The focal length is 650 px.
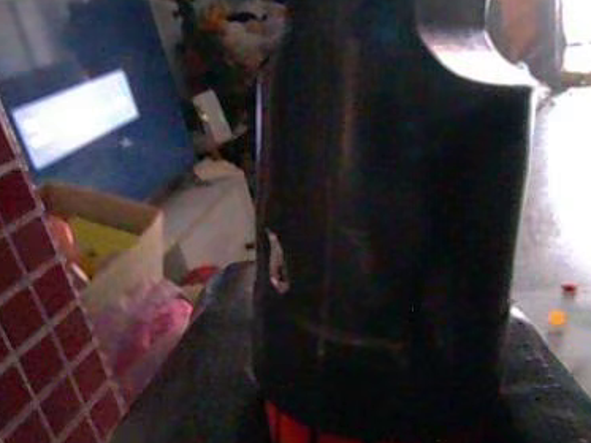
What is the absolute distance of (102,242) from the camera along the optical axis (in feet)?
3.630

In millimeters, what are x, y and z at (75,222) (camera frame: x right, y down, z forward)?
(-391, 2, 1148)

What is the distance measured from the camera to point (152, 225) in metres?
1.089

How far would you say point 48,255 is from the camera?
1.993 ft

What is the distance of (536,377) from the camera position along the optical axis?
0.214 feet

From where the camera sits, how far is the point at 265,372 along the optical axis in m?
0.061

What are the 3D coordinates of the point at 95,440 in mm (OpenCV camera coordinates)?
(-198, 218, 632)

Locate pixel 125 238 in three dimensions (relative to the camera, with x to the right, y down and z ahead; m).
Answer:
(-0.289, 0.029, 1.100)

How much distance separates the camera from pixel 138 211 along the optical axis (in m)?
1.117

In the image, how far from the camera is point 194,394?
0.201 ft

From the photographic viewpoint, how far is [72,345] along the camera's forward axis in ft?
2.039

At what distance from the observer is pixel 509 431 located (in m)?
0.061
